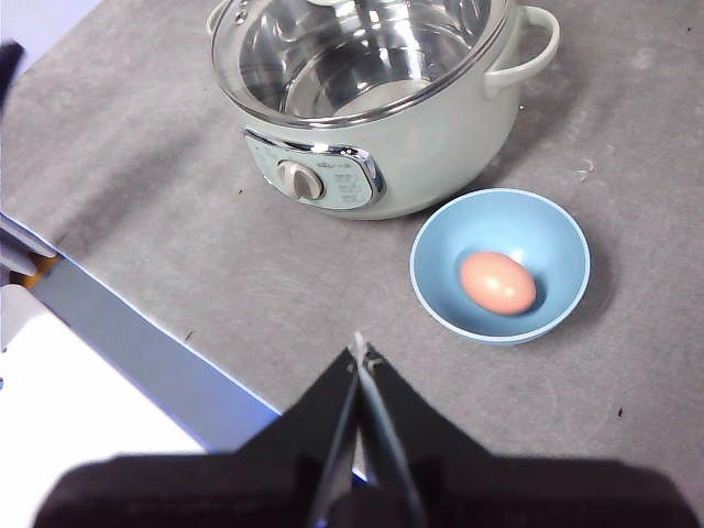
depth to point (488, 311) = 378 mm
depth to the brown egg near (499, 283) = 357 mm
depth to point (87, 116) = 640 mm
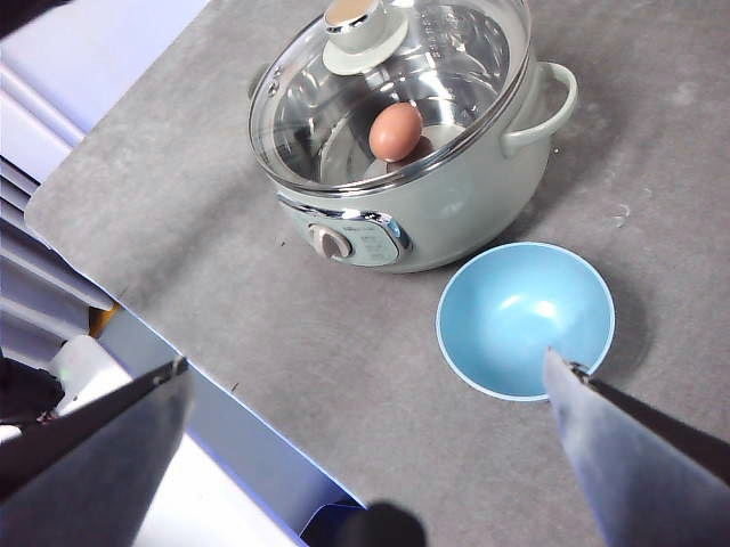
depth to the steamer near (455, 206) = 378 mm
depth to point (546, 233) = 445 mm
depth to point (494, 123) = 352 mm
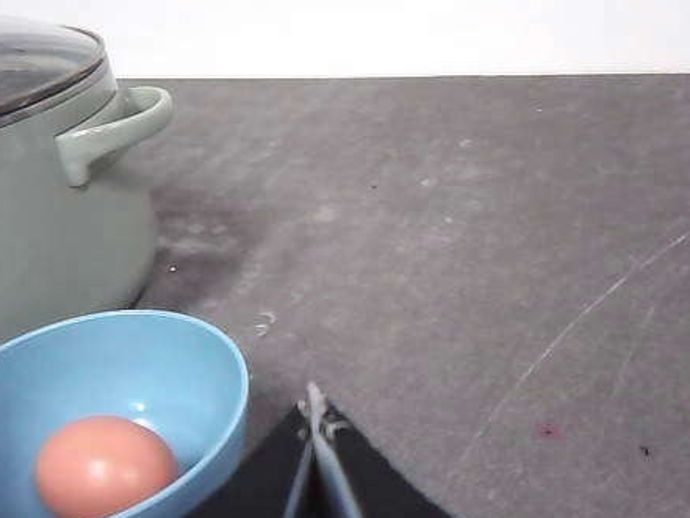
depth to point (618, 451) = 289 mm
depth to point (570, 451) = 290 mm
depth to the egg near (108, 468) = 250 mm
